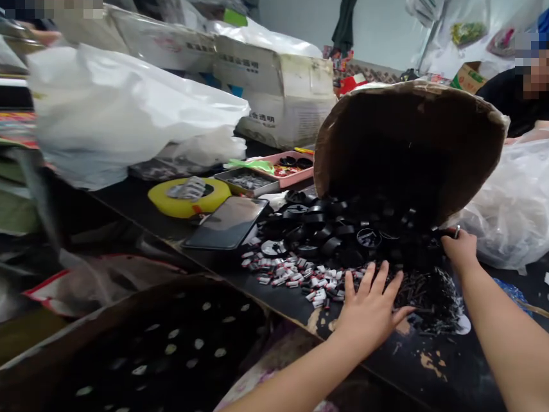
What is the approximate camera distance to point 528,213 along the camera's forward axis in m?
0.258

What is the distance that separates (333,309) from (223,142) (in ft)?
1.936

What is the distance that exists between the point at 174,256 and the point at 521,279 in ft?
3.022

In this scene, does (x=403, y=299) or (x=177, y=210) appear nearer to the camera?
(x=403, y=299)

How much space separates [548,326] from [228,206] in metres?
0.917

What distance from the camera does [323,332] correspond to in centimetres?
30.7

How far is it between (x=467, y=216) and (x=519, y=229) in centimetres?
11.3

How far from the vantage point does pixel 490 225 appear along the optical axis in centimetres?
32.4

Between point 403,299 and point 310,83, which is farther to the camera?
point 310,83

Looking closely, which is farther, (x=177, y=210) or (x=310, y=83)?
(x=310, y=83)

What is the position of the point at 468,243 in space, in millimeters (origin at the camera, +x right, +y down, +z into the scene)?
(337, 95, 275)

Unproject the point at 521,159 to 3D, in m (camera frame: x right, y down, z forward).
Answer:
(0.517, -0.148, 0.279)

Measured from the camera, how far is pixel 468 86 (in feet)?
4.935

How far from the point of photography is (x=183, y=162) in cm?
70.3

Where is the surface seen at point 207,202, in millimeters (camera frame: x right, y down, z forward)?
(-117, -8, 531)

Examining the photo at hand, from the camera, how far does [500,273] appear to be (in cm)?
30.4

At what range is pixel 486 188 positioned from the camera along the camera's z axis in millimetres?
336

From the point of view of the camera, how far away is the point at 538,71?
478 mm

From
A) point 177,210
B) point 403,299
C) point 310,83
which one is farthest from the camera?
point 310,83

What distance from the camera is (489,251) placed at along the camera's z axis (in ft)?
0.987

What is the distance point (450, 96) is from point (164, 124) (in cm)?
52.8

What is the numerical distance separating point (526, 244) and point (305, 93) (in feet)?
2.807

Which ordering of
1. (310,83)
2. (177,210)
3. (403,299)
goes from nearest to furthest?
(403,299)
(177,210)
(310,83)
